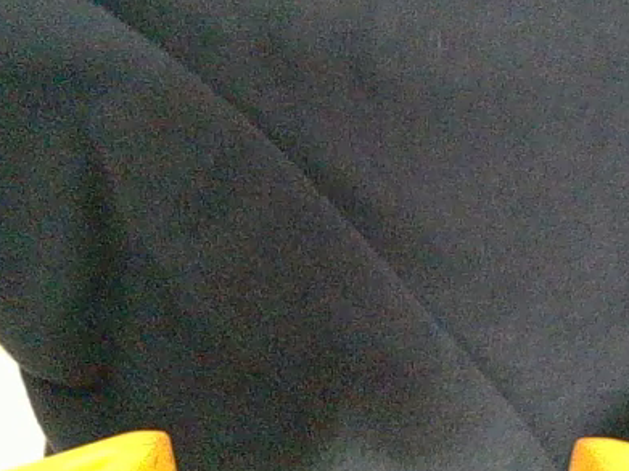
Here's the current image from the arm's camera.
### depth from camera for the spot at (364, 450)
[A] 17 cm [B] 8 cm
A

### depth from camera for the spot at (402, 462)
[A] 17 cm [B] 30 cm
A

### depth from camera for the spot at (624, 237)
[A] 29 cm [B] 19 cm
B

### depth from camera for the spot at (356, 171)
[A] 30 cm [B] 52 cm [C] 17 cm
C

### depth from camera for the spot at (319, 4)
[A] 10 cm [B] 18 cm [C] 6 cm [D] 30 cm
B

